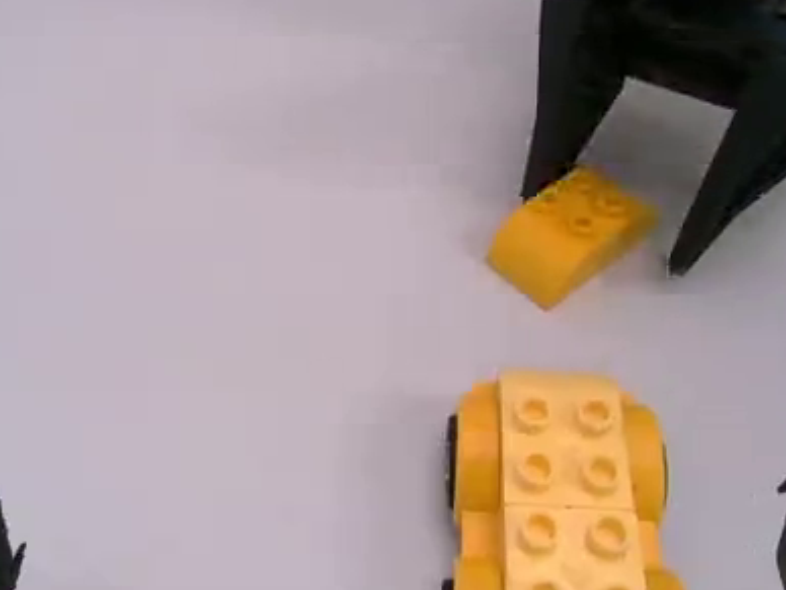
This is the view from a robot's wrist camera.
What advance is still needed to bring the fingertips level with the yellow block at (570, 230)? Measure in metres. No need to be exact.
approx. 0.18 metres
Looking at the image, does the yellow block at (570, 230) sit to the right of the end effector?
yes
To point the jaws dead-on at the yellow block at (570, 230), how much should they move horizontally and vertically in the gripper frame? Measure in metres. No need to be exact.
right by 0.06 metres, then down by 0.05 metres
